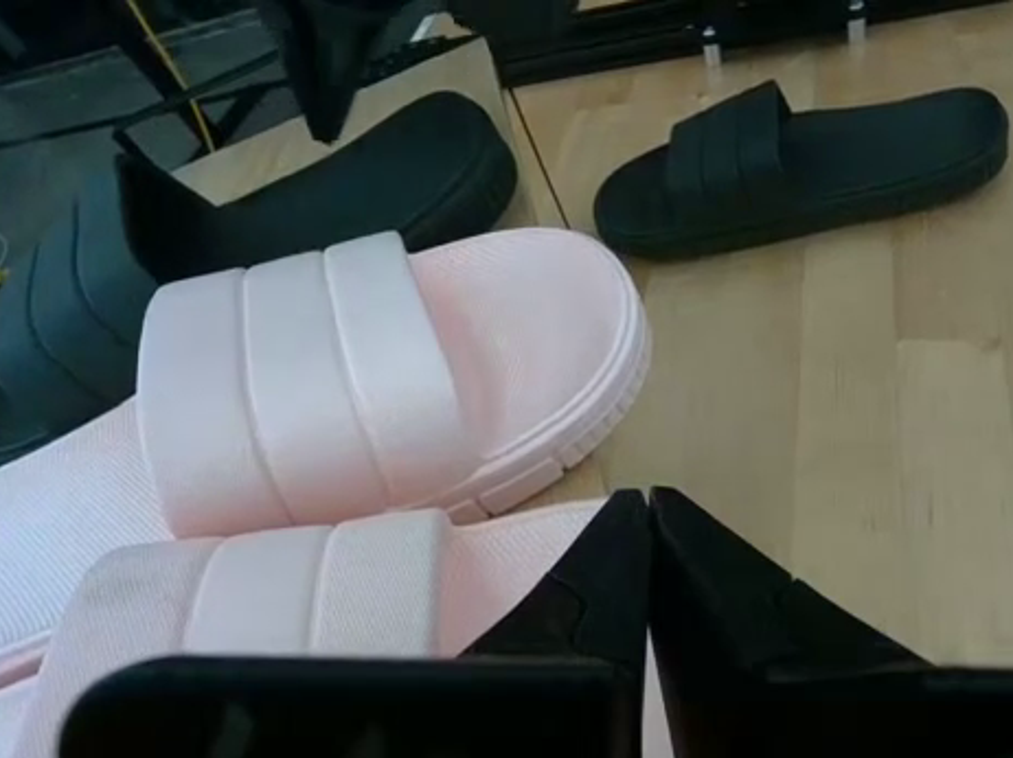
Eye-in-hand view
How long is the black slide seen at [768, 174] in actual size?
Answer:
Around 23.4cm
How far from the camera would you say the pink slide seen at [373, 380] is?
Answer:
Around 16.8cm
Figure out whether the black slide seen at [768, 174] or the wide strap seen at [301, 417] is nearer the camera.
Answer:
The wide strap
